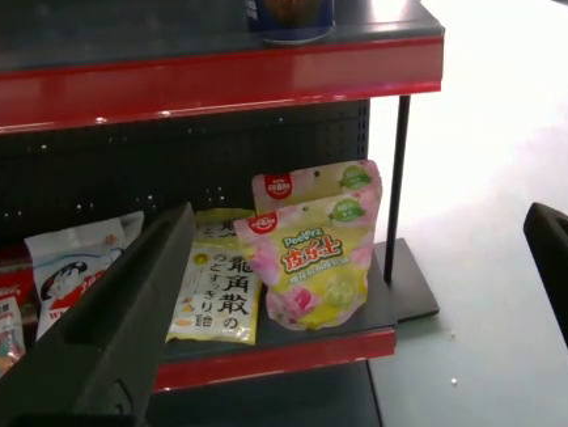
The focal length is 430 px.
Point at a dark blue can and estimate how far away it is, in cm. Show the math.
Pixel: (289, 21)
Endpoints: (249, 20), (333, 20)
Apparent size = 333 - 249 = 84 px
Actual size ≈ 6.0 cm
Depth = focal length * actual size / apparent size = 430 * 6.0 / 84 = 30.7 cm
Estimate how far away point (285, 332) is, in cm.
64.3
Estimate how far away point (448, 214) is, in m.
1.60
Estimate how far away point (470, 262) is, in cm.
144.6
